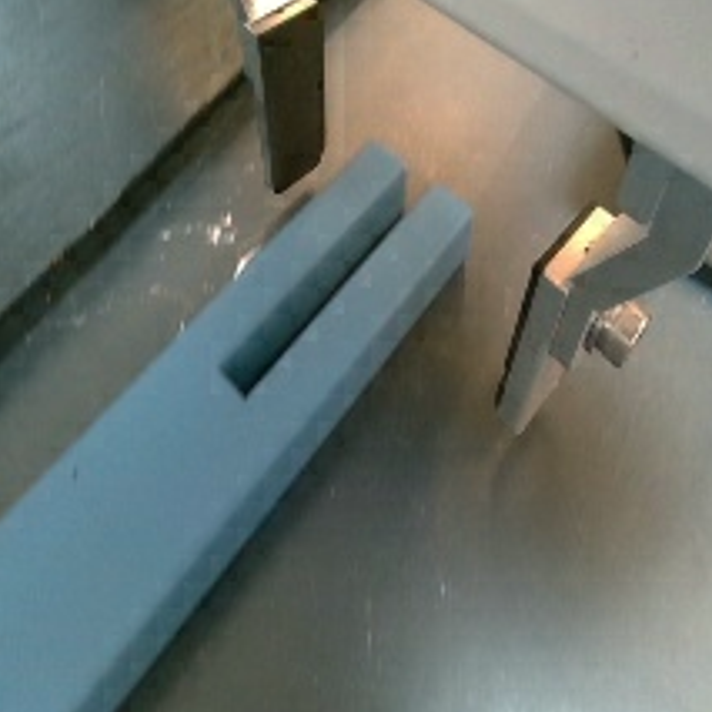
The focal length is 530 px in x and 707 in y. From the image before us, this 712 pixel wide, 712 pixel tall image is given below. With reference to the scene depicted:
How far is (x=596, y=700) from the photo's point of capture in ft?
0.355

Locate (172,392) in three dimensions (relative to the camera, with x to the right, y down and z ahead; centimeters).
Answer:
(-4.5, 0.7, 12.7)

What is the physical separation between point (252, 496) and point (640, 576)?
0.090m

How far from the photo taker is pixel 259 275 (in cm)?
14.3

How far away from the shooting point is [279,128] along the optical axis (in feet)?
0.533

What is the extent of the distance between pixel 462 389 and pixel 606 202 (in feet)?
0.250

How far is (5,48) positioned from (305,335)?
11.0 centimetres

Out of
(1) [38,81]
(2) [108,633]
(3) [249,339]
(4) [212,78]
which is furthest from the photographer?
(4) [212,78]

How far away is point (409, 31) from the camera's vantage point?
218 mm

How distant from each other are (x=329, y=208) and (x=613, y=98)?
9.8 cm

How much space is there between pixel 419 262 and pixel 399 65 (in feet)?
0.309

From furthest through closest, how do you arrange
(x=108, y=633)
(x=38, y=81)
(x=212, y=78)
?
(x=212, y=78) > (x=38, y=81) > (x=108, y=633)

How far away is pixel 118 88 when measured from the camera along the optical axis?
167 mm

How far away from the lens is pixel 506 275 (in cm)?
16.0

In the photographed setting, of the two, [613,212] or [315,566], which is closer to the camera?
[315,566]

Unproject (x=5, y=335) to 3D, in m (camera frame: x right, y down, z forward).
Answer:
(-0.102, -0.004, 0.152)

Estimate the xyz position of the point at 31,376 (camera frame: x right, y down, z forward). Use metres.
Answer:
(-0.092, 0.004, 0.149)

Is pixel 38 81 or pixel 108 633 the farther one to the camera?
pixel 38 81

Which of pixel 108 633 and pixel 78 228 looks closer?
pixel 108 633

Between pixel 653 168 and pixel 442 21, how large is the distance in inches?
6.09

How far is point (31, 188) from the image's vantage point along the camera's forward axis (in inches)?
5.99

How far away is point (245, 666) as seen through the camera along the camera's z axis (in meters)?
0.113

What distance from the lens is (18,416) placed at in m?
0.143
